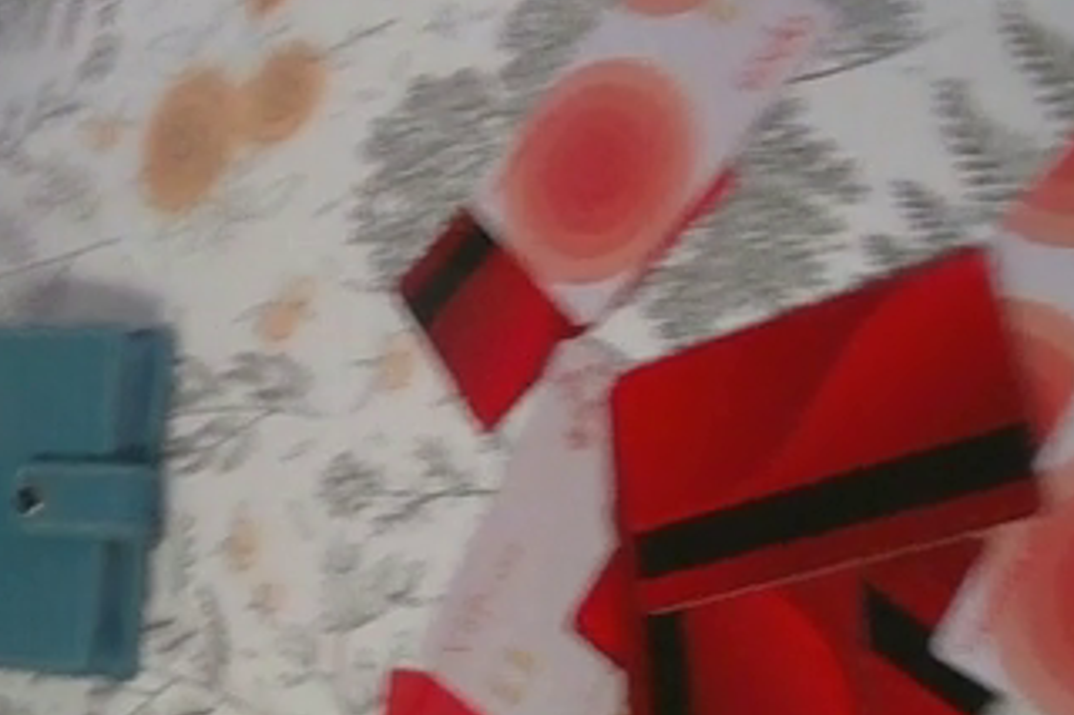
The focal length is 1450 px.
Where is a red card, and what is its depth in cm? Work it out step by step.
Position in the image: (827, 444)
Edges: (618, 483), (1018, 379)
Span in pixels = sqrt((1018 - 618)^2 + (483 - 379)^2) = 413 px
Physical span ≈ 8.5 cm
Depth = focal length * physical span / span in pixels = 1450 * 8.5 / 413 = 29.8 cm
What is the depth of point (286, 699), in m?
0.38
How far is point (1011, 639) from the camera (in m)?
0.26
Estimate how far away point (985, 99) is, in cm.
27.9
